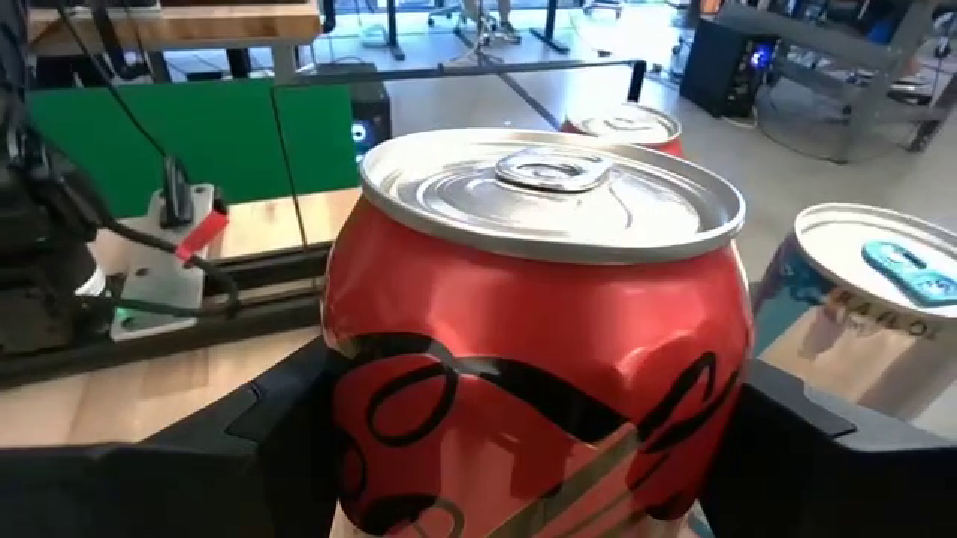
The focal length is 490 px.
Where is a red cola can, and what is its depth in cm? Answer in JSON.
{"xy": [536, 313], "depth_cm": 6.2}
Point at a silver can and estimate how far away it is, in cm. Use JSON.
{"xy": [856, 298], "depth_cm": 12.1}
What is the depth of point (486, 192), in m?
0.078
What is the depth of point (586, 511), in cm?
6.7
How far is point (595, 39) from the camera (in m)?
3.921
